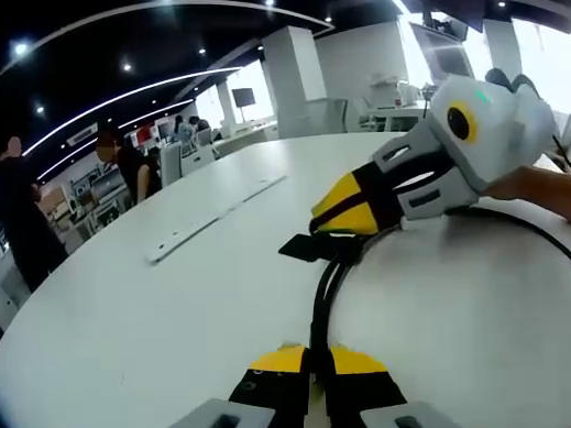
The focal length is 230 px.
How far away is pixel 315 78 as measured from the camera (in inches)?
137.24

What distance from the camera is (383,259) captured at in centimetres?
17.6

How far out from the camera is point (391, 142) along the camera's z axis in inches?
6.80

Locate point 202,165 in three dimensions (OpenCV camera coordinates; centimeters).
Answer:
(-83.0, -49.2, 220.0)

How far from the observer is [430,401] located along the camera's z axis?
6.9 cm

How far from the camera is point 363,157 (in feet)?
1.482

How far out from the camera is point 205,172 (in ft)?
2.628

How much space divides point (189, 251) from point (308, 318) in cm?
19.8

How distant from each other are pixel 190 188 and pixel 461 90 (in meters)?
0.646

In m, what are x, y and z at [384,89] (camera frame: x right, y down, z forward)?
(0.867, -1.176, 1.789)

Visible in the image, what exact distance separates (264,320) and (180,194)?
542 mm

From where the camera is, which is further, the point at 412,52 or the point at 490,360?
the point at 412,52

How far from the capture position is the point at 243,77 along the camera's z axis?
5238mm

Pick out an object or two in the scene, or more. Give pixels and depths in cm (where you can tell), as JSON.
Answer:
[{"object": "white table", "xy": [119, 317], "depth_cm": 19.4}, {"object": "white pillar", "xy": [295, 75], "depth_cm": 334.3}, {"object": "black charging cable", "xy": [321, 295]}, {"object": "long white strip", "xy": [212, 218], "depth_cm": 35.6}]

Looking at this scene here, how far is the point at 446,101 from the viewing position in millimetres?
108

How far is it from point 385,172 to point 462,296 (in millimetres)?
111

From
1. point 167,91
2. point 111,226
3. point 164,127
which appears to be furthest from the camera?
point 167,91

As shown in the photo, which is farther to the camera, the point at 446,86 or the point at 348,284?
the point at 348,284
